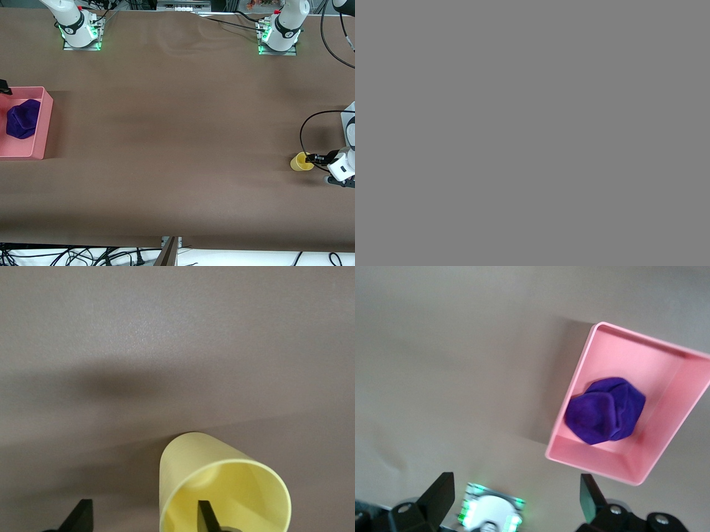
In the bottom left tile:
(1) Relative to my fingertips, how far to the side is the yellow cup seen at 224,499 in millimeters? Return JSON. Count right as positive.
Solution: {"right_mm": 62}
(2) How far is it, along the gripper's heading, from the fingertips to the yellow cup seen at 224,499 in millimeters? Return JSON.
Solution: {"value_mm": 29}
